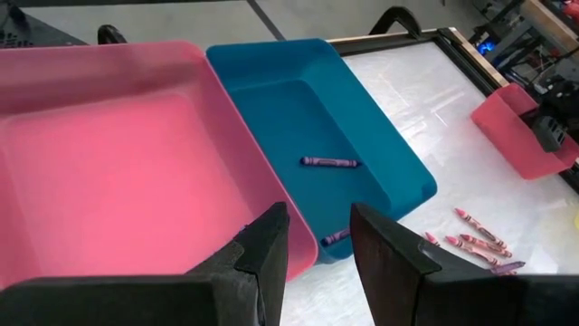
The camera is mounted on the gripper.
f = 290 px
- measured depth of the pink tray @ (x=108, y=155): 269 mm
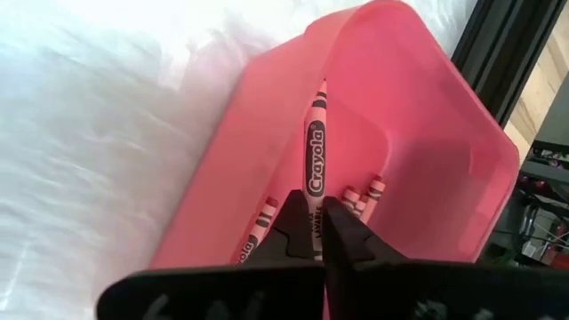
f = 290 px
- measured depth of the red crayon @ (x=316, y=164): 99 mm
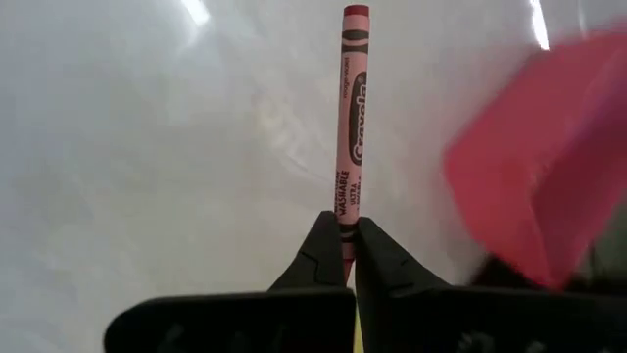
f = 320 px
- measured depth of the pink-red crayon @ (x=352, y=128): 94 mm
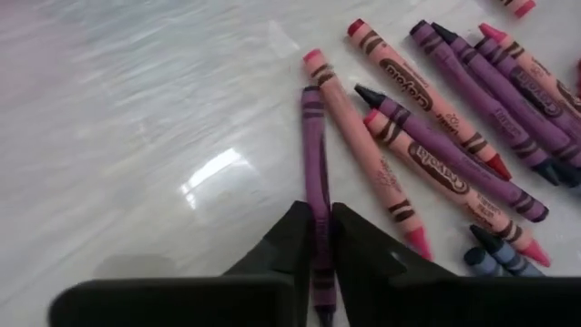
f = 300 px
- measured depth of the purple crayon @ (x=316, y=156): 103 mm
